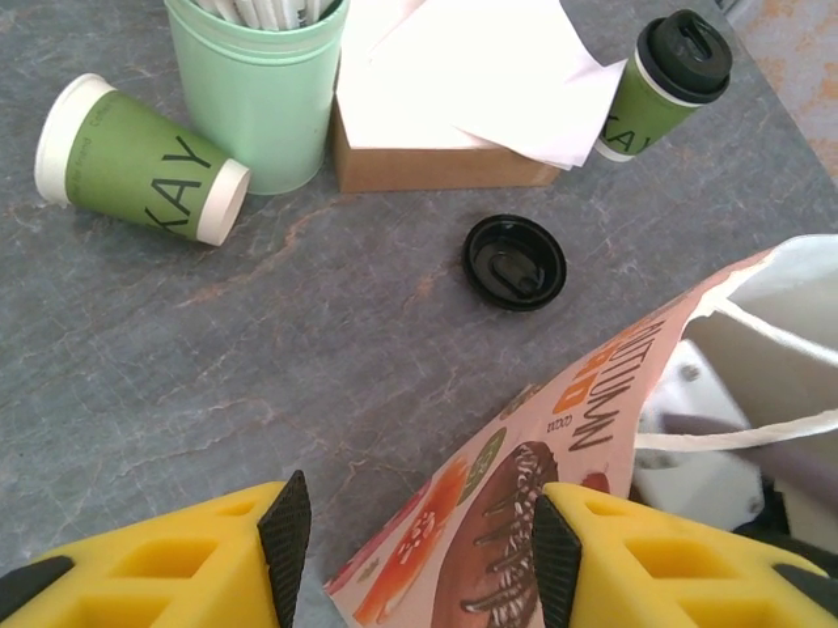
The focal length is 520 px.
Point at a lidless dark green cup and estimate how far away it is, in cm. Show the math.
Location: (139, 158)
Endpoints: (122, 219), (161, 115)
Apparent span = sqrt((161 - 122)^2 + (219 - 115)^2) = 111 px
Actual span ≈ 7.3 cm
Depth = focal length * actual span / apparent span = 520 * 7.3 / 111 = 34.2 cm
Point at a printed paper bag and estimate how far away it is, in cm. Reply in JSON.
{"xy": [589, 404], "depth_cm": 15.3}
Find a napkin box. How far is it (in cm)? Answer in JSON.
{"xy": [432, 164], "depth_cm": 42.7}
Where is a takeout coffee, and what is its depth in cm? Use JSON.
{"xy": [661, 80], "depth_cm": 43.3}
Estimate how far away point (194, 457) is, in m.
0.334
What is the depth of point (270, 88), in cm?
31.4
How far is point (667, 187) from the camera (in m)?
0.541
